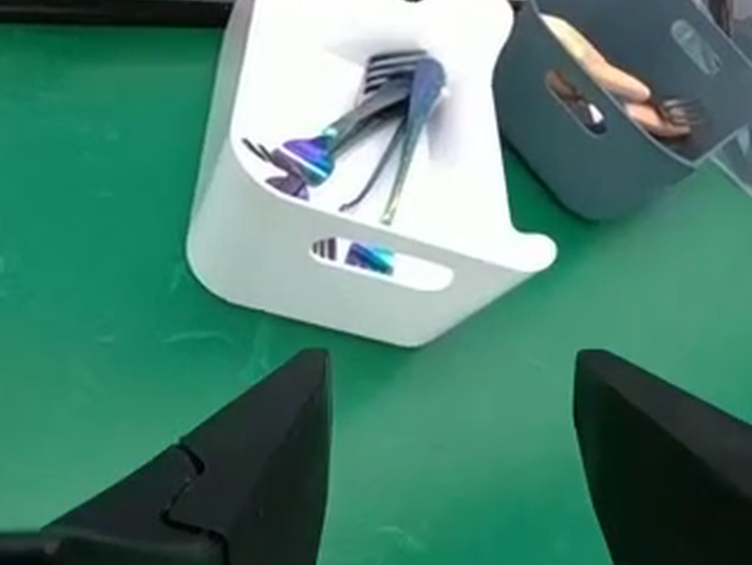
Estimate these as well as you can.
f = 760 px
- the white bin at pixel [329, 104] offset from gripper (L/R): left by 4 centimeters
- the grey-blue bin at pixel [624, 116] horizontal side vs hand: right
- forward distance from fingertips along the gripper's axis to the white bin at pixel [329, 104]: 29 centimeters
